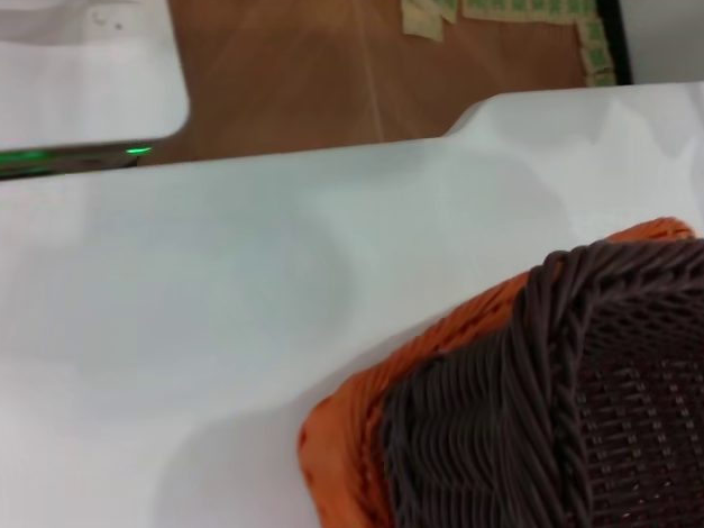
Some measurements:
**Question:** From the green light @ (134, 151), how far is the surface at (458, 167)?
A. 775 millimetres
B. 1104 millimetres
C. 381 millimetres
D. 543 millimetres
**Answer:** D

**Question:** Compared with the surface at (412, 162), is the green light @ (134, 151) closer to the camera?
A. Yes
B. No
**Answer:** B

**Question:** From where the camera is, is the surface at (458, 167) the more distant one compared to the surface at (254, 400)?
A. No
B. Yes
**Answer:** B

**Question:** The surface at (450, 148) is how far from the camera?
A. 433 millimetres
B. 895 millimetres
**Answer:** A

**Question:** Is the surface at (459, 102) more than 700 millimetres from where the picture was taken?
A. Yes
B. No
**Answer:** A

